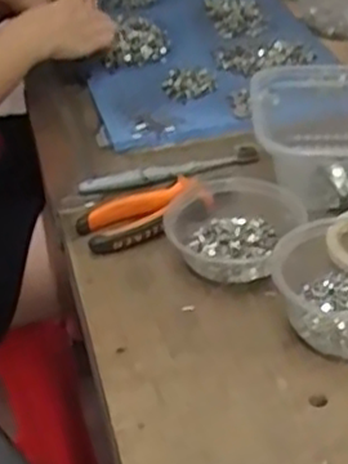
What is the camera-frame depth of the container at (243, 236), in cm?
65.1
